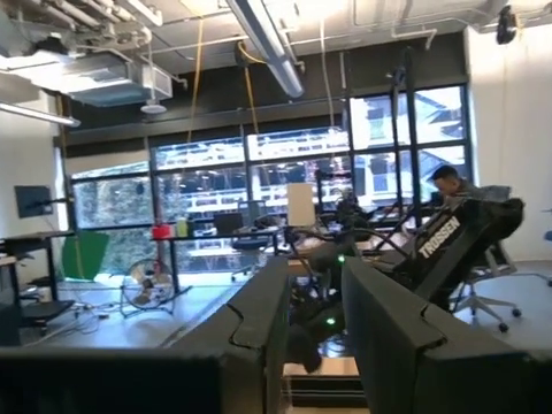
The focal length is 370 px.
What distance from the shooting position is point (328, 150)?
4371mm

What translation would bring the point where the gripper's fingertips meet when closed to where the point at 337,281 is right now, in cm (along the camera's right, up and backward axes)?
(7.8, -8.8, -43.3)

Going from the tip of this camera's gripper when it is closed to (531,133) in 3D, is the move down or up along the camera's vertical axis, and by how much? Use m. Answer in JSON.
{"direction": "up", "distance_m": 0.746}

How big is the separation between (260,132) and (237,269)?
5.495ft

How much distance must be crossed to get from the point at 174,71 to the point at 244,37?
1.16m

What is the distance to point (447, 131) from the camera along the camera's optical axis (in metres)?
4.07

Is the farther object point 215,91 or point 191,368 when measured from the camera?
point 215,91

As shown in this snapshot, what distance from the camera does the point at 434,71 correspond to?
408.3 centimetres

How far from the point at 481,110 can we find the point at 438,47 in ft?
2.87

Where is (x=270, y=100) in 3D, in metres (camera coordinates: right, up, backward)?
(-0.062, 1.281, -4.506)

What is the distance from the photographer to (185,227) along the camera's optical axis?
427.1 cm

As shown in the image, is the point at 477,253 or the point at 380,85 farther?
the point at 380,85

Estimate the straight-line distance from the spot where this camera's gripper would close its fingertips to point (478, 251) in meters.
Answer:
0.60

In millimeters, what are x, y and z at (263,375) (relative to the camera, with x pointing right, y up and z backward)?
(-2, -27, -58)

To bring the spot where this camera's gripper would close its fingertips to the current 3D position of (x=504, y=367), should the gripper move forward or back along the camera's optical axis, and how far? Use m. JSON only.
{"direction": "back", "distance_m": 0.069}

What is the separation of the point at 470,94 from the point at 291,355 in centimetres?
410.2

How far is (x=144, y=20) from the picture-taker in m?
3.34

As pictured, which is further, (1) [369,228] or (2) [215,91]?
(2) [215,91]

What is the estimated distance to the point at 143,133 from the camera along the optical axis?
15.893ft

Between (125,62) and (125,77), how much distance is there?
0.16 metres

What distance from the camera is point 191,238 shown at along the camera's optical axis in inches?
165.82

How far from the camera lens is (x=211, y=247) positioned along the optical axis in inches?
178.36

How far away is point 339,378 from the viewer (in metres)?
0.67

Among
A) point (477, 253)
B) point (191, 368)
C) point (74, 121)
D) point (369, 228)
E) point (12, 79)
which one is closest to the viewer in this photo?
point (191, 368)

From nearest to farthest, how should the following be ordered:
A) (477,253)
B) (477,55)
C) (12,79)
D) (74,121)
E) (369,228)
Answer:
1. (477,253)
2. (369,228)
3. (477,55)
4. (12,79)
5. (74,121)

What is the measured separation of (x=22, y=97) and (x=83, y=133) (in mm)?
845

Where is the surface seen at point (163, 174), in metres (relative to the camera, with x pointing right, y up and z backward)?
(-1.436, 0.419, -4.803)
